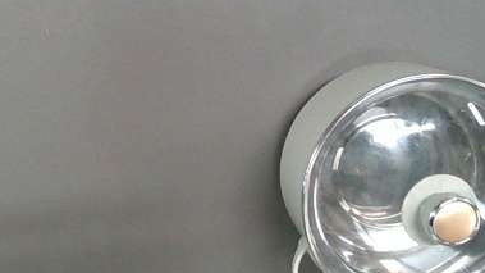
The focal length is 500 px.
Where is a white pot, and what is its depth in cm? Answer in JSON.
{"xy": [316, 144], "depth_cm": 47.4}
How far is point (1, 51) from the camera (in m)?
0.581
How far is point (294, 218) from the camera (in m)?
0.543
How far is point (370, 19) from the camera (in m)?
0.572
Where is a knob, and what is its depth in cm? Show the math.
Position in the image: (451, 218)
Edge pixels: (431, 221), (477, 221)
Size in pixels = 477 - 431 = 46 px
True size ~ 3.8 cm
Distance from the camera = focal length * true size / size in pixels = 500 * 3.8 / 46 = 41.3 cm
